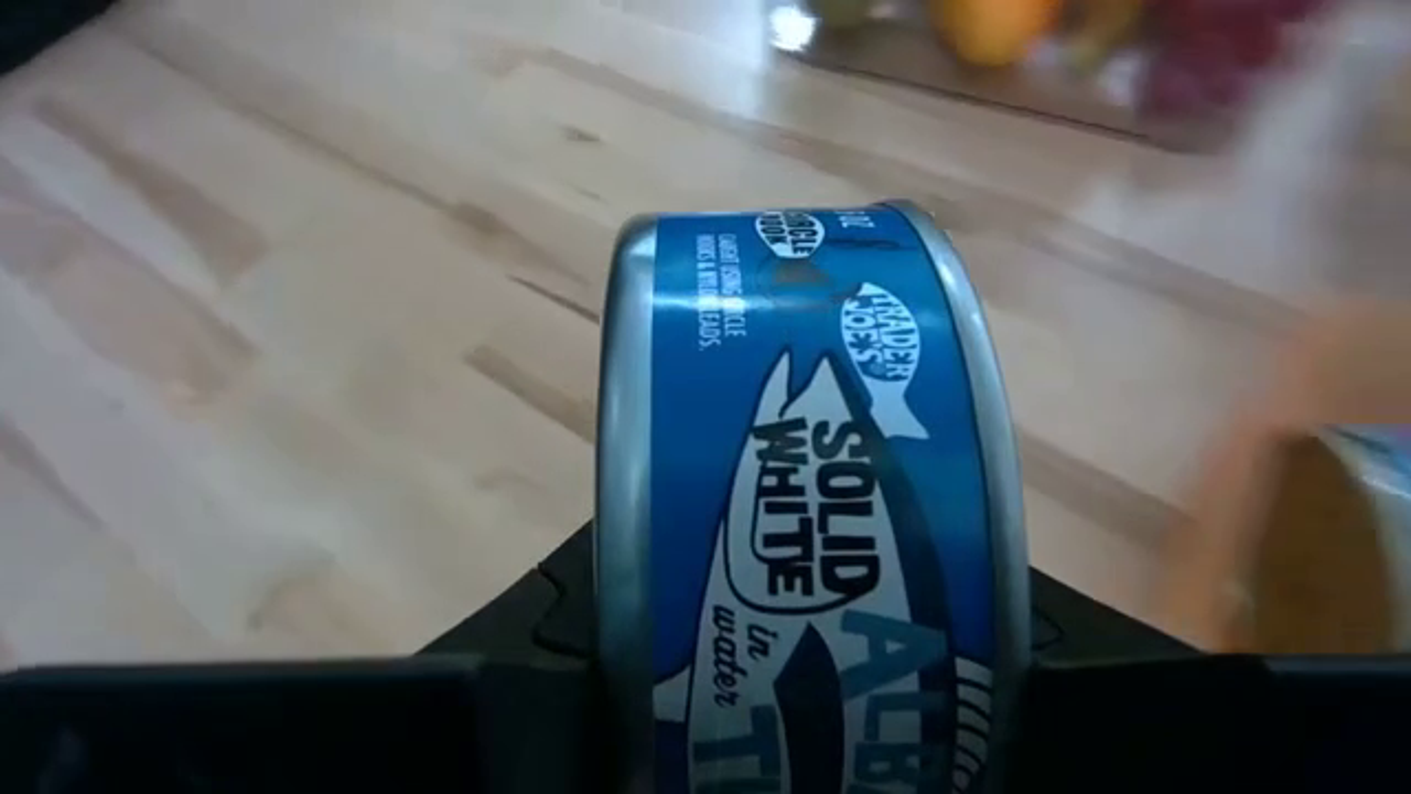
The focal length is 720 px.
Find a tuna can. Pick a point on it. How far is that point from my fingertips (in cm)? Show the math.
Where the fingertips would meet: at (771, 512), depth ~ 10.9 cm
Tuna can: at (816, 565), depth ~ 5.5 cm
Forward = object depth - fingertip depth = 5.5 - 10.9 = -5.4 cm
Right of the fingertips ~ -0.2 cm
Down from the fingertips ~ -0.5 cm
Total distance = sqrt(forward**2 + right**2 + down**2) = sqrt((-5.4)**2 + (-0.2)**2 + (-0.5)**2) = 5.4 cm
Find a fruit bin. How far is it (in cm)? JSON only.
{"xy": [1162, 91], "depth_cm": 30.6}
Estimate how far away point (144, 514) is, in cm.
27.9
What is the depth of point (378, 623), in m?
0.25
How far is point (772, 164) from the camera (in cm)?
33.2
